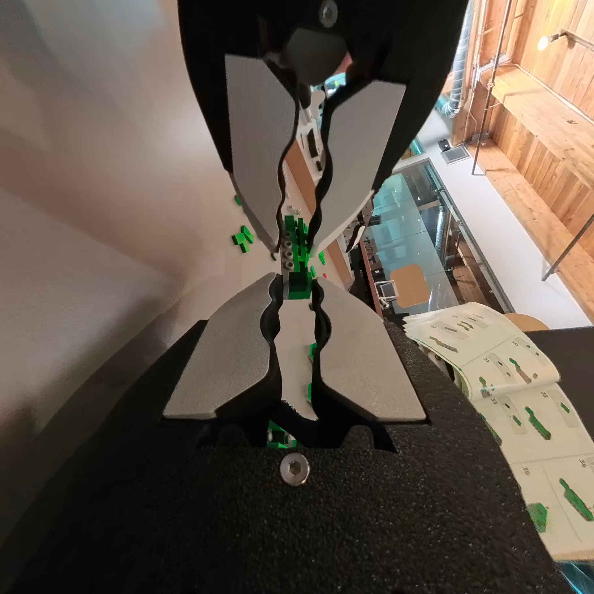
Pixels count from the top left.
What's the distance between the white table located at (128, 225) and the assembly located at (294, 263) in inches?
3.2 in
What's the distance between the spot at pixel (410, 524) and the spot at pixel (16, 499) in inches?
3.7 in
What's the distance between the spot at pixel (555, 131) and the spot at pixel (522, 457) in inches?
172.4 in
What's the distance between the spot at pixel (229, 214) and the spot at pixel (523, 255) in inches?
193.1 in
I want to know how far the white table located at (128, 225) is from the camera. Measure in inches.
4.4 in
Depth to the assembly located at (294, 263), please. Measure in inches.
5.6 in
